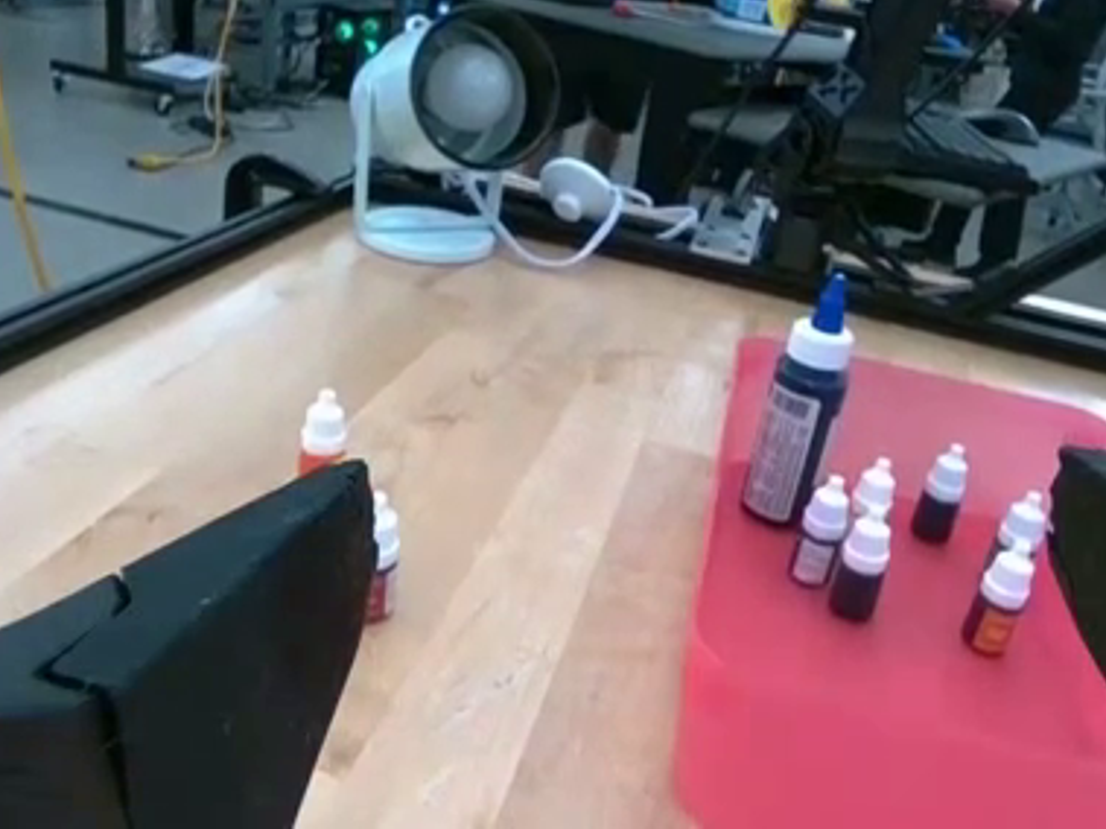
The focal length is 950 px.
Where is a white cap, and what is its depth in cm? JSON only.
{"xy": [827, 512], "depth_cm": 39.1}
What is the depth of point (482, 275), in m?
0.647
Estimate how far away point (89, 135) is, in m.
3.060
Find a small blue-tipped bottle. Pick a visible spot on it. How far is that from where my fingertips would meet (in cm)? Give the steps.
Where the fingertips would meet: pixel (705, 478), depth ~ 11.0 cm
Small blue-tipped bottle: pixel (815, 363), depth ~ 40.8 cm
Ahead = object depth - fingertip depth = 40.8 - 11.0 = 29.8 cm
Right of the fingertips ~ 7.5 cm
Down from the fingertips ~ 0.3 cm
Distance = sqrt(ahead**2 + right**2 + down**2) = sqrt(29.8**2 + 7.5**2 + 0.3**2) = 30.7 cm
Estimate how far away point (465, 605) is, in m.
0.349
